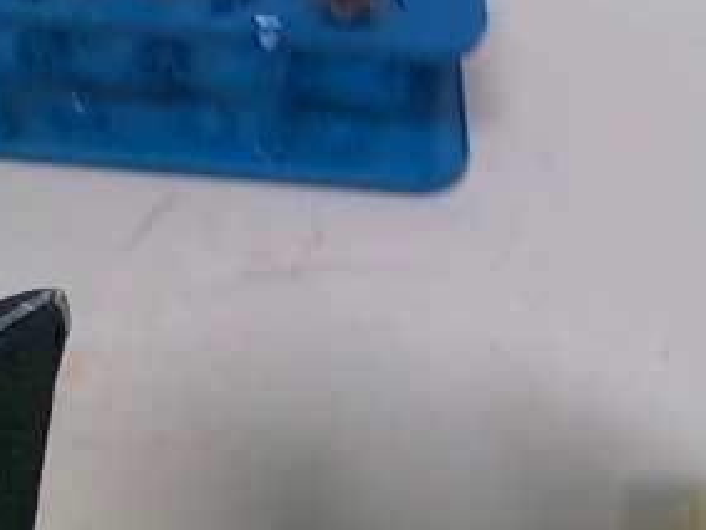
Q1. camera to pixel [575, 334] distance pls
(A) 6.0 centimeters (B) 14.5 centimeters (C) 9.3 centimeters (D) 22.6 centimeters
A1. D

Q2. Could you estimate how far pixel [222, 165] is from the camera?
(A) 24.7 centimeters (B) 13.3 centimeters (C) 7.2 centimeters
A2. A

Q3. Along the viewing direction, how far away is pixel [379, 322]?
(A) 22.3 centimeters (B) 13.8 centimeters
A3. A

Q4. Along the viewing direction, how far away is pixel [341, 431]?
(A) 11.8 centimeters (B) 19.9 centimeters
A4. B

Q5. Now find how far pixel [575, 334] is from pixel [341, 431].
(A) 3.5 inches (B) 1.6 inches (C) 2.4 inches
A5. C

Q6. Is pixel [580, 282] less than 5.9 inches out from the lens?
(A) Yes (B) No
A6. B

